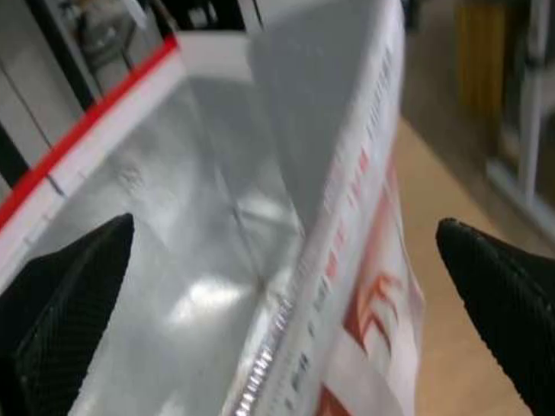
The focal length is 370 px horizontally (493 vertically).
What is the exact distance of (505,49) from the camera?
148.0 cm

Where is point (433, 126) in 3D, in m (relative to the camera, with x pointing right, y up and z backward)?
(0.755, 0.296, -1.859)

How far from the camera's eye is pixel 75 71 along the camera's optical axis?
44.86 inches

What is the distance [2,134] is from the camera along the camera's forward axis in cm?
72.6

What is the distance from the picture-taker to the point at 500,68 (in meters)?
1.530

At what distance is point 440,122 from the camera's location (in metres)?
1.869

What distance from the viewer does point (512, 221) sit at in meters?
1.374

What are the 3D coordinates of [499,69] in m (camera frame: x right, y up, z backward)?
(0.890, 0.417, -1.546)

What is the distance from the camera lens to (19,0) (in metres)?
0.980

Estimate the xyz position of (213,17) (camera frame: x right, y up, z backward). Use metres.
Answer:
(-0.418, 0.929, -2.383)

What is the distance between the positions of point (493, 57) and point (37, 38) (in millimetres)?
1653

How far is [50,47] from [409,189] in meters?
1.087

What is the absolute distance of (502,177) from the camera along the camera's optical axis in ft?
4.836

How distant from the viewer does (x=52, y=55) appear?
1083 mm

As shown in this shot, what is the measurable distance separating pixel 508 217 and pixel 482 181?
0.186 m

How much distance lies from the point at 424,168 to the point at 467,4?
4.158 feet
